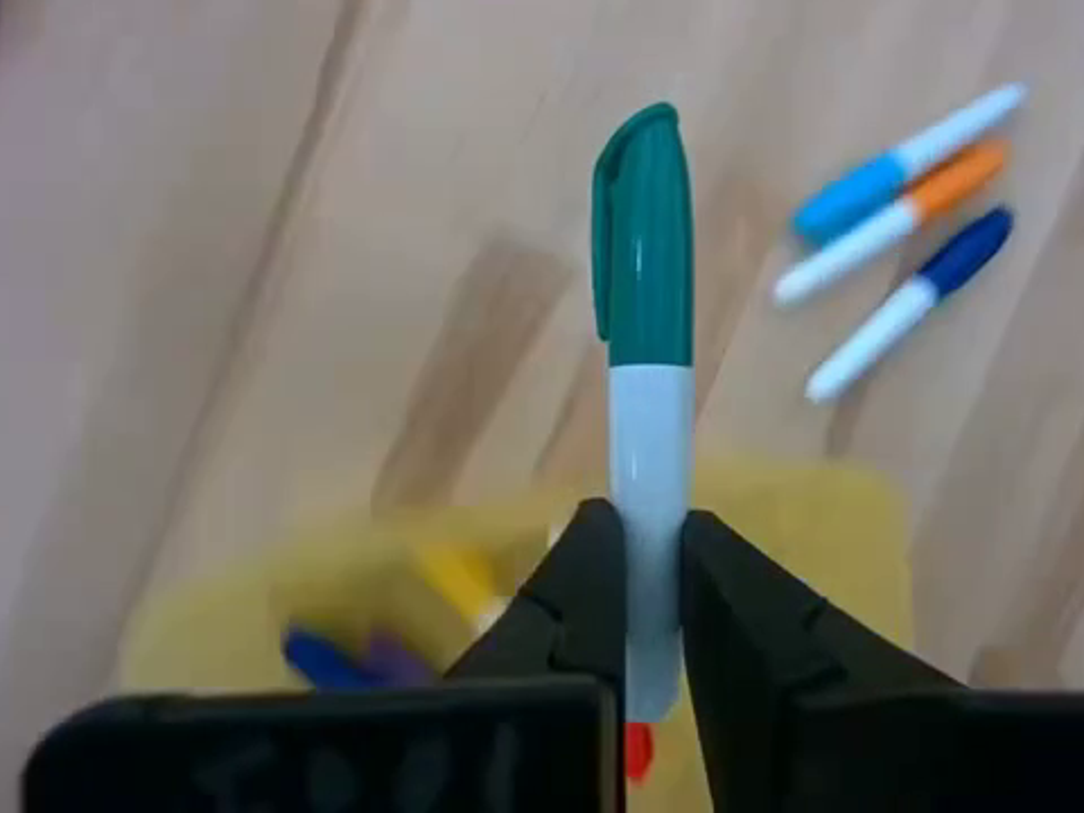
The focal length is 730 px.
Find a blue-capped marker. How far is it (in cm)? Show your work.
Position in the image: (976, 245)
Endpoints: (809, 399), (1010, 213)
Size in the image = √((1010 - 809)² + (399 - 213)²) = 274 px
Real size ≈ 9.0 cm
Distance from the camera = focal length · real size / size in the image = 730 · 9.0 / 274 = 24.0 cm
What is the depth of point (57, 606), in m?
0.22
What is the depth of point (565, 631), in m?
0.07
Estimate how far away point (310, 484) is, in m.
0.22
